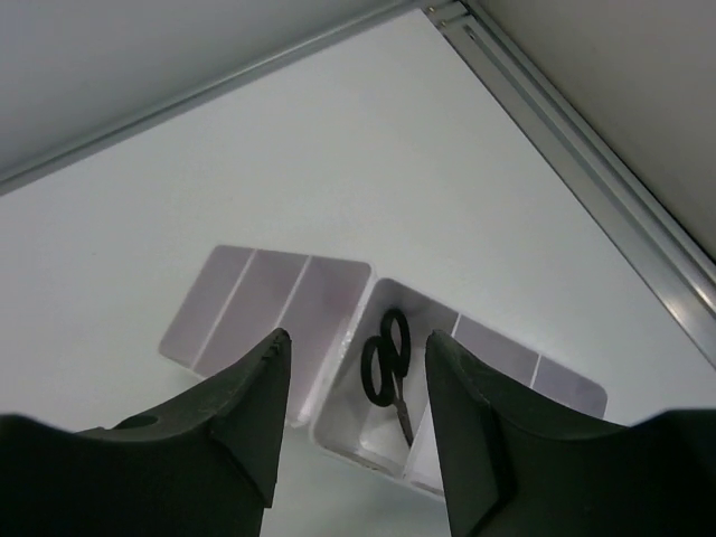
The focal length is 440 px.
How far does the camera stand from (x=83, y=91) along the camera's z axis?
0.497m

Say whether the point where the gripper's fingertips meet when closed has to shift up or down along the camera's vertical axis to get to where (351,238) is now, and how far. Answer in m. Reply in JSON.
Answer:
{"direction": "up", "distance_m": 0.053}

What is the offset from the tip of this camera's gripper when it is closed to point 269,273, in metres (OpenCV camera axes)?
(-0.062, -0.022, 0.152)

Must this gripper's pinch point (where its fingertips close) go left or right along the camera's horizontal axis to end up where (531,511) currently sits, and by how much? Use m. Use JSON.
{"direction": "right", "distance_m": 0.025}

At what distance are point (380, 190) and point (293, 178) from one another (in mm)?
89

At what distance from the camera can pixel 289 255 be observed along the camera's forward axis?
28.4 cm

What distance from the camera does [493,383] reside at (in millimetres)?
95

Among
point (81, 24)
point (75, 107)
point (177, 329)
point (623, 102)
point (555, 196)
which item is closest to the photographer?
point (177, 329)

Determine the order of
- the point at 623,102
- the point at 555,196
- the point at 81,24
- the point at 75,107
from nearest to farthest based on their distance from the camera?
1. the point at 555,196
2. the point at 623,102
3. the point at 81,24
4. the point at 75,107

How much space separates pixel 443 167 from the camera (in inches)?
16.39

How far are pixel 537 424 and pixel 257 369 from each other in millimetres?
63

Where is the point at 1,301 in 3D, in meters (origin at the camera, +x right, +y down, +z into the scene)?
(-0.355, 0.029, 0.426)

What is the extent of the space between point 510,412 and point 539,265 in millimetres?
313

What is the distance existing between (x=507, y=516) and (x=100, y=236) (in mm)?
478

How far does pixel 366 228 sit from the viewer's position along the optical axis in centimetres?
40.2

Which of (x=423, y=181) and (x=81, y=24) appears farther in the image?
(x=81, y=24)

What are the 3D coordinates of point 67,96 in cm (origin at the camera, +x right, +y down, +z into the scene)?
(-33.7, -19.9, 49.6)

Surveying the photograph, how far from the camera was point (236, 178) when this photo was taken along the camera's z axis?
0.446 meters

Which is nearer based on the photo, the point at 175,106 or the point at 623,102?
the point at 623,102

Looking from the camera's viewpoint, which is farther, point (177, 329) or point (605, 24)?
point (605, 24)

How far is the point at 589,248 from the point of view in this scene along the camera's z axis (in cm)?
36.5

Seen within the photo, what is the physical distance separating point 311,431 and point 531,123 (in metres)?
0.372

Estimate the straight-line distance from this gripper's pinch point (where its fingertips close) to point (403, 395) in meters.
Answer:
0.199

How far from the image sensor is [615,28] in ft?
1.266

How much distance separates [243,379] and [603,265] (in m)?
0.344

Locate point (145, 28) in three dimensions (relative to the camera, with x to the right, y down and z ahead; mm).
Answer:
(-236, -263, 471)

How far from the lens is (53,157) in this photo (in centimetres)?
50.8
